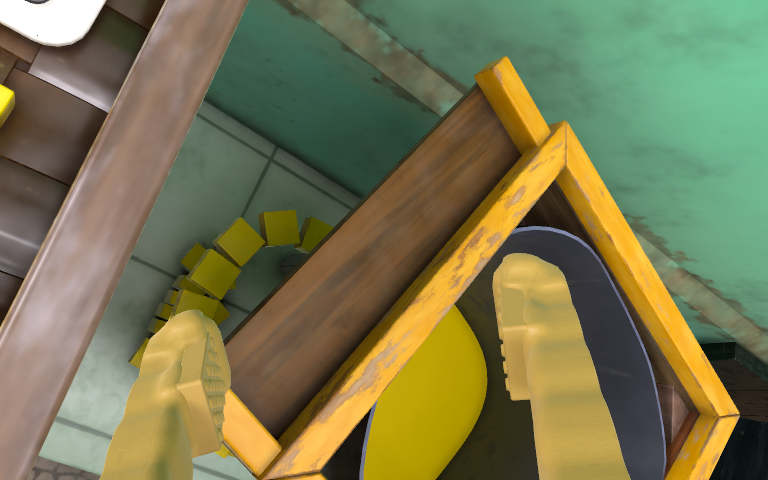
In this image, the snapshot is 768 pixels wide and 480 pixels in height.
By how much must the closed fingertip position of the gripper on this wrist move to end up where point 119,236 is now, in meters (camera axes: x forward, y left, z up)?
(0.122, 0.118, 0.025)

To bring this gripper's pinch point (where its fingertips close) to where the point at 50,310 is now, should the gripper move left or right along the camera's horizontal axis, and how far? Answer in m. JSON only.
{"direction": "left", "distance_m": 0.142}

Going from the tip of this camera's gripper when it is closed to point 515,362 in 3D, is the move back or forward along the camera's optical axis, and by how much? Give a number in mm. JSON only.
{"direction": "back", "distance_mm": 37}

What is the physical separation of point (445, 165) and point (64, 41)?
1.285ft

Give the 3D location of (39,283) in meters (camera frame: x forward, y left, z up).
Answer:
(0.276, 0.153, -0.019)

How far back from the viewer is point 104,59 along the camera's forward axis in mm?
342

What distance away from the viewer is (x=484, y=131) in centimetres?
66.5

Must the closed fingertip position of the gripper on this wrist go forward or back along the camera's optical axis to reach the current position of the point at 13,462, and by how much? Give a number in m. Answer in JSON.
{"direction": "forward", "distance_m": 0.095}

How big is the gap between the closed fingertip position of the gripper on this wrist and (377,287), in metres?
0.415

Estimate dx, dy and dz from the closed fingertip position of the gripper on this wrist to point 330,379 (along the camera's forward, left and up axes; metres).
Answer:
(0.367, 0.040, -0.097)

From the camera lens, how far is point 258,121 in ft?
3.983

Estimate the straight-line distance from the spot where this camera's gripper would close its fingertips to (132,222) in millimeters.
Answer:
172

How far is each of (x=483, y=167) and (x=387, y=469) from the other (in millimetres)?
517

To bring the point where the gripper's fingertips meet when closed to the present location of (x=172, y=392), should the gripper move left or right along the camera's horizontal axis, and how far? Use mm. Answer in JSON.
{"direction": "left", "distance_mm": 39}

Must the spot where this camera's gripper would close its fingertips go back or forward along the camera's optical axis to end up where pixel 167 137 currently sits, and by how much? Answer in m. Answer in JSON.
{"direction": "forward", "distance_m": 0.136}

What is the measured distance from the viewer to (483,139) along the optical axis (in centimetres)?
66.3

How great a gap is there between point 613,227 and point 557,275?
590mm

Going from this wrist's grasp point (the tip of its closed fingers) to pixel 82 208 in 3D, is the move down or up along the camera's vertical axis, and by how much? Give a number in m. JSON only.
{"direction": "up", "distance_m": 0.038}

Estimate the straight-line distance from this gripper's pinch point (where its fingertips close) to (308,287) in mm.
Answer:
383

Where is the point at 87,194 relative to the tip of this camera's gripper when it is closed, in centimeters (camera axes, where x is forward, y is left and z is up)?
(11.6, 13.1, 4.5)
